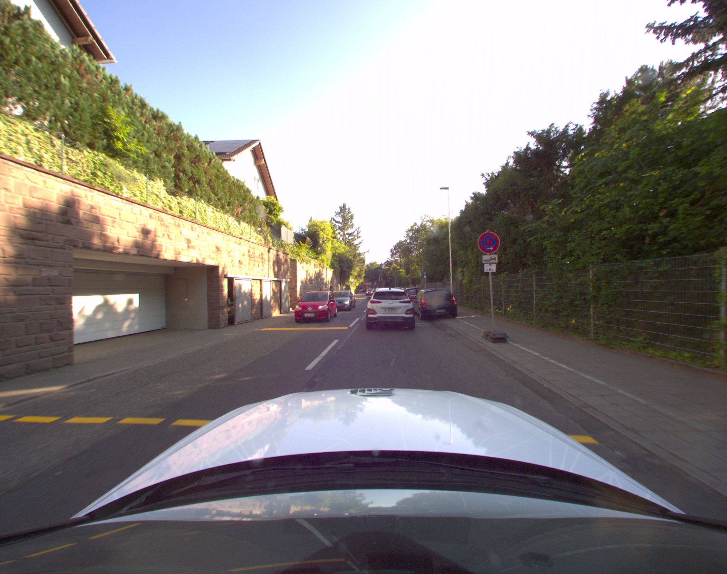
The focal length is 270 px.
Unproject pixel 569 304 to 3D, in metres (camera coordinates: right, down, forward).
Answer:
(5.56, 0.53, 7.53)

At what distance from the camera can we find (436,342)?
24.9 feet

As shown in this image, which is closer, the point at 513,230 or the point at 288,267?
the point at 513,230

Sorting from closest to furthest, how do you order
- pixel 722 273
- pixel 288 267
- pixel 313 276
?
pixel 722 273 → pixel 288 267 → pixel 313 276

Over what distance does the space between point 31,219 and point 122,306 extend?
200 inches

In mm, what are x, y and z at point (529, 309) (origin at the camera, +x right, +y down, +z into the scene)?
(5693, 839, 9631)

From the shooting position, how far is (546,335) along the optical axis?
25.2ft

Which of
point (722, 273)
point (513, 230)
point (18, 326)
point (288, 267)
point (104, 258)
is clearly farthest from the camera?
point (288, 267)

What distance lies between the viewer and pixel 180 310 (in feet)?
36.1

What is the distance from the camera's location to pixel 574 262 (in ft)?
24.1

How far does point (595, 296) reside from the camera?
22.1 ft

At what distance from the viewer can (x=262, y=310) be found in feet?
47.2

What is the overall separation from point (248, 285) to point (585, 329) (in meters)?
12.9

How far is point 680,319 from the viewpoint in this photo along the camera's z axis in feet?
17.5

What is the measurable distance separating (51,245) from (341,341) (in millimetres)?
6447

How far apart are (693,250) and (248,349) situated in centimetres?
955

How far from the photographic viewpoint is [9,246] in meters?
4.79

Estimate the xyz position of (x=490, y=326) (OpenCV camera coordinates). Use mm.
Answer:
(4265, 1432, 9536)

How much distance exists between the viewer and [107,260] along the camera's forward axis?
823 cm

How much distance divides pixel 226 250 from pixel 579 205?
1253cm

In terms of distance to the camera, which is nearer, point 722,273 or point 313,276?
point 722,273

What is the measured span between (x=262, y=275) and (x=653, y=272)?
14590mm

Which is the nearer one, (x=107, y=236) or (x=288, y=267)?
(x=107, y=236)
